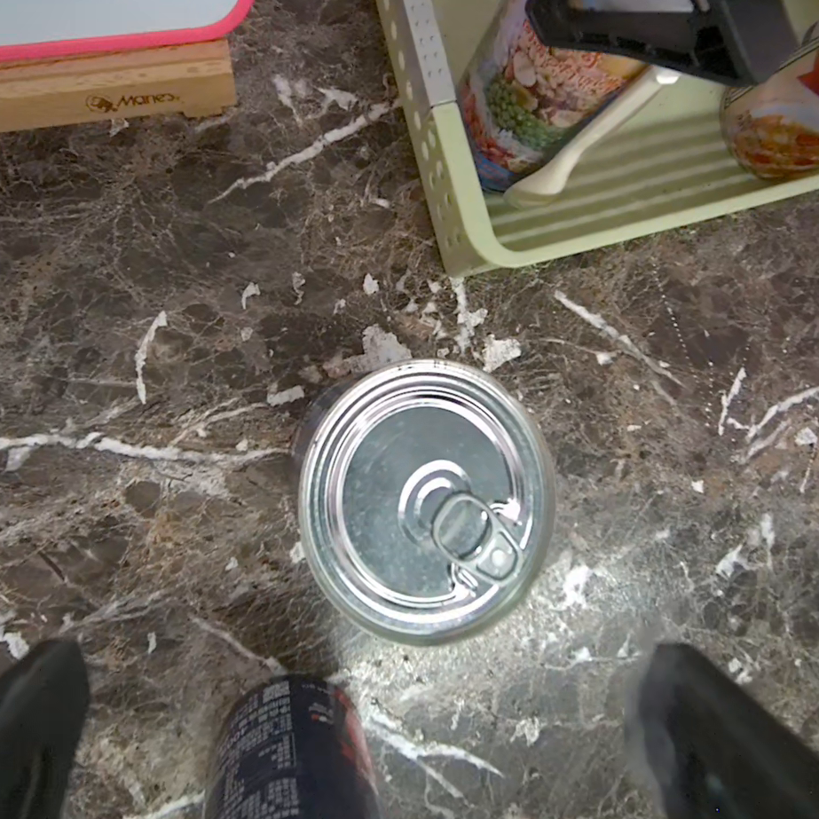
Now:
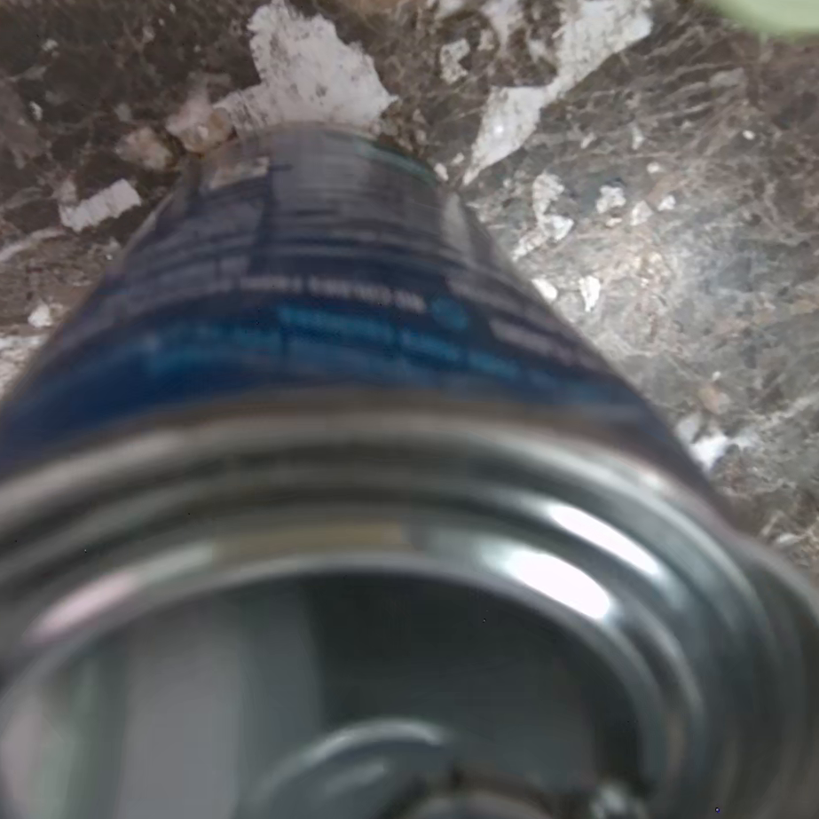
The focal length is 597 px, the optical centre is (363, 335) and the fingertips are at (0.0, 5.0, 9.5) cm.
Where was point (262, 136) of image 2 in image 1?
[361, 375]
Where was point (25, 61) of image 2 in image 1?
[272, 334]
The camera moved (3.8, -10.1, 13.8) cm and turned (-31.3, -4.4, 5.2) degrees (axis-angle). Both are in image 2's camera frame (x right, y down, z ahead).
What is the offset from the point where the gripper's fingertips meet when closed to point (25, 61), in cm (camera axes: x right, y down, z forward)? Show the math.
Match in image 1: (272, 334)
Lens distortion: small
With the camera's turn undone = (272, 334) rotated by (31.3, 4.4, -5.2) degrees = (292, -19)
Disparity in x = 292 − 25 = 267 px
Pixels from centre = 292 − 363 = -71 px
Depth = (focal length × move right − pixels from centre × move ahead) ÷ disparity = (597 × 3.8 − (-71) × 13.8) ÷ 267 = (2268.6 − (-979.8)) ÷ 267 = 3248.4 ÷ 267 = 12.2 cm
Right of the camera ≈ -6.9 cm
Down from the camera ≈ -5.2 cm
Offset = (right, down, depth) − fingertips = (-6.9, -5.2, 12.2) − (0.0, 5.0, 9.5) = (-6.9, -10.2, 2.7) cm
Would closing now pinch that exact spot? no
